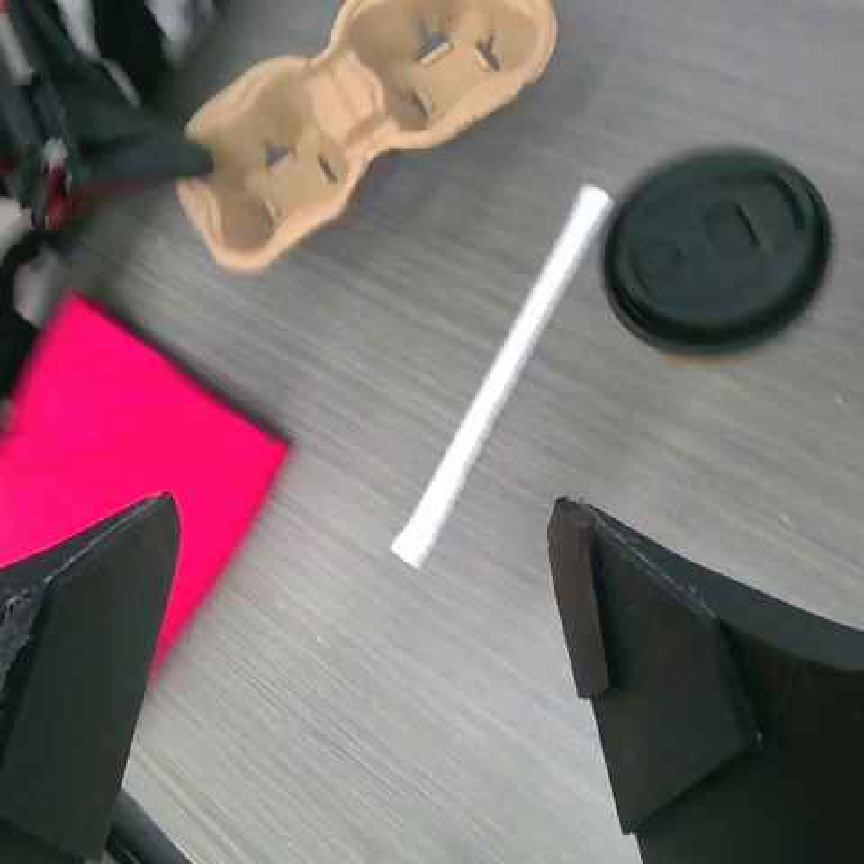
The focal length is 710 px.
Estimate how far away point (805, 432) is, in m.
0.348
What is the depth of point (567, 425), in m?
0.393
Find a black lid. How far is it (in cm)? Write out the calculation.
Location: (717, 247)
Opposite edges: (716, 148), (716, 353)
Apparent size = 353 - 148 = 205 px
Physical size ~ 8.3 cm
Depth = focal length * physical size / apparent size = 710 * 8.3 / 205 = 28.7 cm
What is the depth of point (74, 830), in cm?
10.2
